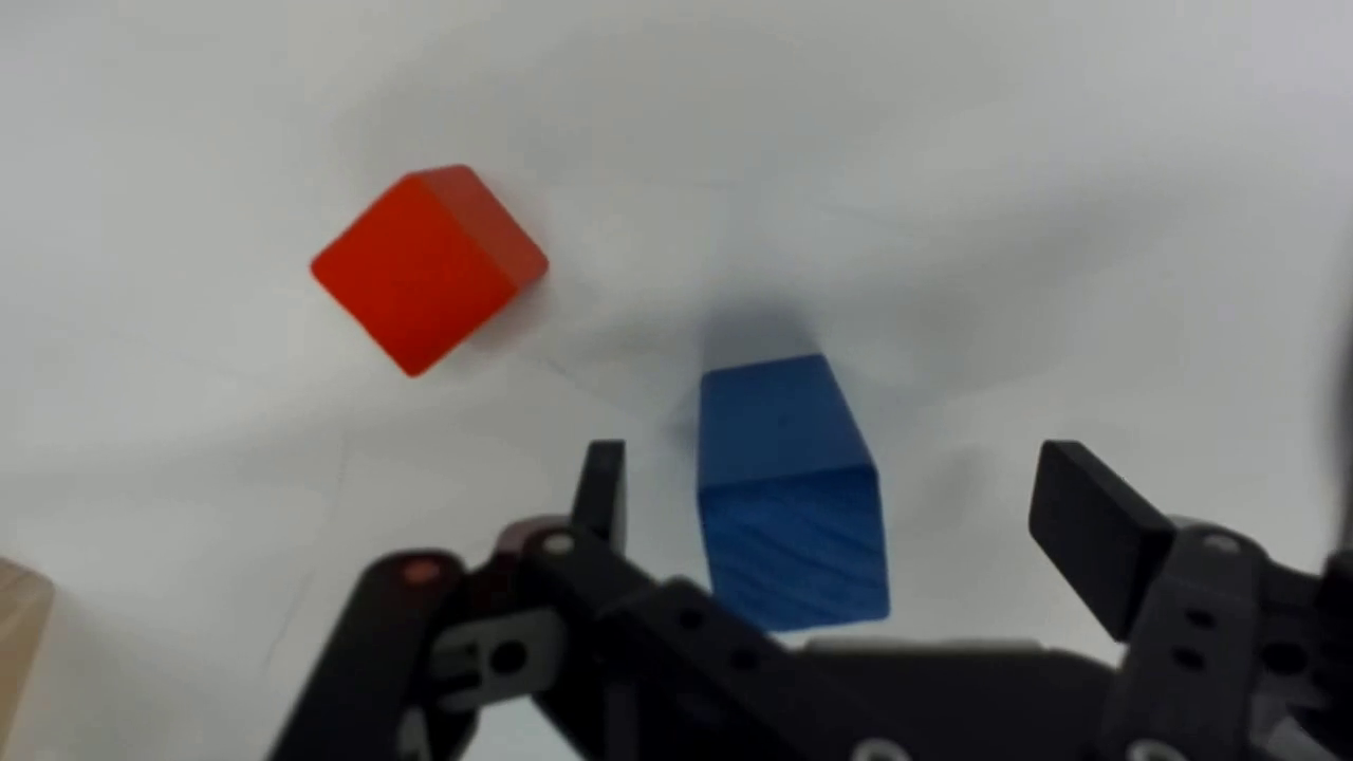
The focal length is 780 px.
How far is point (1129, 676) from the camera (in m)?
0.080
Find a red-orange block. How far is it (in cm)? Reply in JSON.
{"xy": [422, 271], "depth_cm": 14.2}
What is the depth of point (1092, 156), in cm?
16.0
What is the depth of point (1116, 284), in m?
0.169
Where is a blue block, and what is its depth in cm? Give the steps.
Position in the image: (793, 497)
Edge pixels: (698, 501), (879, 480)
Size in the image = sqrt((879 - 698)^2 + (501 - 480)^2) = 182 px
Real size: about 2.9 cm
Depth = focal length * real size / size in the image = 780 * 2.9 / 182 = 12.4 cm
